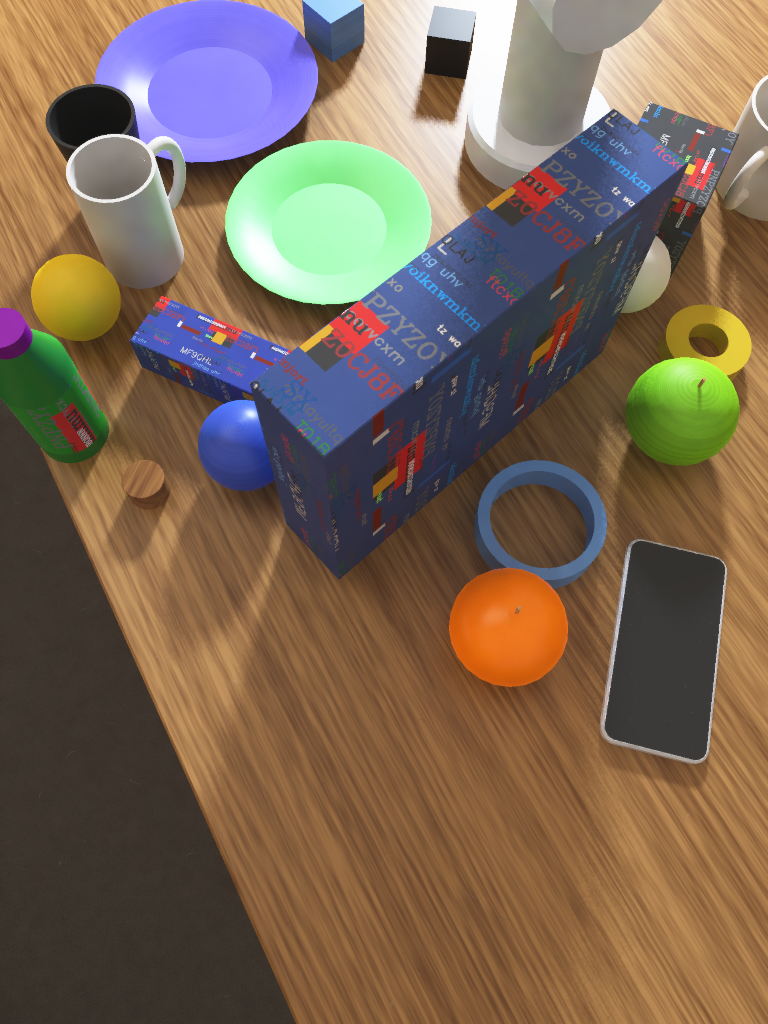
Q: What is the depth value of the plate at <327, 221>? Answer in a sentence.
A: Looking through the camera, the plate at <327, 221> is about 73.3 centimeters away.
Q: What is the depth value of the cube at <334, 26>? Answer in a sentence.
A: Looking through the camera, the cube at <334, 26> is about 77.8 centimeters away.
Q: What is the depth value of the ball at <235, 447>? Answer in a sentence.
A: Looking through the camera, the ball at <235, 447> is about 58.4 centimeters away.
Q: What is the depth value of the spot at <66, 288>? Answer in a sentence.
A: Looking through the camera, the spot at <66, 288> is about 63.1 centimeters away.
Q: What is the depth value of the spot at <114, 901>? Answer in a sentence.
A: Looking through the camera, the spot at <114, 901> is about 113.6 centimeters away.
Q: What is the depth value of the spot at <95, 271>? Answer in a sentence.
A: Looking through the camera, the spot at <95, 271> is about 64.4 centimeters away.
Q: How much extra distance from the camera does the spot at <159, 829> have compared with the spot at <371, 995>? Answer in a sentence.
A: Seen from the camera, the spot at <159, 829> lies further off than the spot at <371, 995> by about 65.6 centimeters.
